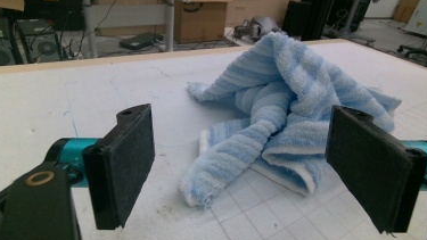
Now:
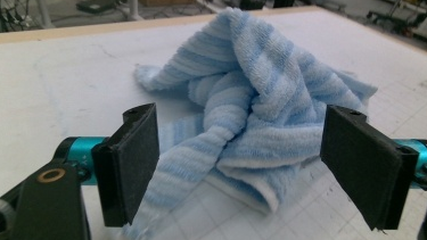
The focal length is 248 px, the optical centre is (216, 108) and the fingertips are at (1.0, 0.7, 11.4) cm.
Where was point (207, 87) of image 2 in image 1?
[252, 95]
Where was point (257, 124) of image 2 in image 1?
[296, 119]
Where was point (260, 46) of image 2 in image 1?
[296, 60]
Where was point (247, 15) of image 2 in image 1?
[286, 37]
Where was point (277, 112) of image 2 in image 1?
[312, 109]
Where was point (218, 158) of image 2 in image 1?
[263, 148]
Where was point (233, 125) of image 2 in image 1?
[276, 120]
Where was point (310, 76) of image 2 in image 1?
[338, 85]
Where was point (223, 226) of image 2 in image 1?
[269, 202]
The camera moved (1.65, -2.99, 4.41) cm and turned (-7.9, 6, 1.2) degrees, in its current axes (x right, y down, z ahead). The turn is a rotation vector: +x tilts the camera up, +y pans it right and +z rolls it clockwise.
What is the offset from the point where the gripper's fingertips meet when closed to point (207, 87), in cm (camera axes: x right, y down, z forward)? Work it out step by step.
Same point in image 1: (252, 95)
Lens distortion: small
Corrected for the turn = (252, 95) rotated by (7.9, -6, -1.2) degrees = (225, 60)
Disparity in y = 60 - 87 = -27 px
Pixels from centre = 60 - 108 = -48 px
Depth = (focal length * move down - pixels from centre * move ahead) / disparity = (248 * (-2.99) - (-48) * 4.41) / (-27) = (-741.52 - (-211.68)) / (-27) = -529.84 / (-27) = 19.6 cm
Right of the camera = (x - centre x) * depth / focal length = (207 - 216) * 19.6 / 248 = -0.7 cm
Down from the camera = (y - centre y) * depth / focal length = (87 - 108) * 19.6 / 248 = -1.7 cm
From the fingertips = (right, down, depth) - fingertips = (-0.7, -1.7, 19.6) - (1.0, 0.7, 11.4) = (-1.7, -2.4, 8.2) cm
Is that point where the fingertips would close? no
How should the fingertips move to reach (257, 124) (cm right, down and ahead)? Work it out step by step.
Same point in image 1: (296, 119)
Lens distortion: small
Corrected for the turn = (296, 119) rotated by (7.9, -6, -1.2) degrees = (268, 83)
Disparity in y = 83 - 124 = -41 px
Pixels from centre = 83 - 108 = -25 px
Depth = (focal length * move down - pixels from centre * move ahead) / disparity = (248 * (-2.99) - (-25) * 4.41) / (-41) = (-741.52 - (-110.25)) / (-41) = -631.27 / (-41) = 15.4 cm
Right of the camera = (x - centre x) * depth / focal length = (257 - 216) * 15.4 / 248 = 2.5 cm
Down from the camera = (y - centre y) * depth / focal length = (124 - 108) * 15.4 / 248 = 1.0 cm
From the fingertips = (right, down, depth) - fingertips = (2.5, 1.0, 15.4) - (1.0, 0.7, 11.4) = (1.5, 0.3, 4.0) cm
Is that point where the fingertips would close? no
